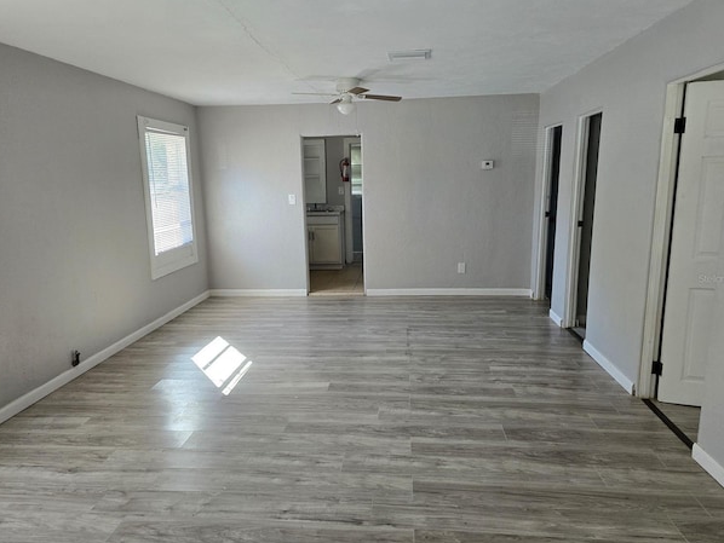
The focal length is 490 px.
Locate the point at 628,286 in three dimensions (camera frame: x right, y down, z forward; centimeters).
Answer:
(190, 10, 350)

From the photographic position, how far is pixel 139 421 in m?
3.16

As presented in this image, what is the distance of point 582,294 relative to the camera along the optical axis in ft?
16.5

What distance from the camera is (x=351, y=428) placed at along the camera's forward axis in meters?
3.02

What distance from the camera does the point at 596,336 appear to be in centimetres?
409

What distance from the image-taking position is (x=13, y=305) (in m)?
3.24

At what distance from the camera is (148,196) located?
16.3ft

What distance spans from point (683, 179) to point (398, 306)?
11.2ft

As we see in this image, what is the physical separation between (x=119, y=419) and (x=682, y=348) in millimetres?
3704

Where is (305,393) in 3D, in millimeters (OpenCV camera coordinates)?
(-407, 886, 3529)

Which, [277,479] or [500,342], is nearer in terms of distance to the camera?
[277,479]

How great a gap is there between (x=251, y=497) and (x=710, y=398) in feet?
7.65

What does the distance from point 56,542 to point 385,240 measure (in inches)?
189

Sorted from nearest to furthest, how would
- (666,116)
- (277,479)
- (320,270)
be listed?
(277,479) → (666,116) → (320,270)

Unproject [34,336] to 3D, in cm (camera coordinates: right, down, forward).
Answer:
(-231, 46, 343)

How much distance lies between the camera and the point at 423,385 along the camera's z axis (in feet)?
11.9

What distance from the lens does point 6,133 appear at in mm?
3189

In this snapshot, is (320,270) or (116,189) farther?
(320,270)

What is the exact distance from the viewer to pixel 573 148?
467cm

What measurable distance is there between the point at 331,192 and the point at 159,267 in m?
4.14

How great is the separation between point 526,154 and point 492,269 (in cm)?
146

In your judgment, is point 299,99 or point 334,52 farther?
point 299,99

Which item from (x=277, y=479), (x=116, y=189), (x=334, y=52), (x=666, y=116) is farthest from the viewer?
(x=116, y=189)
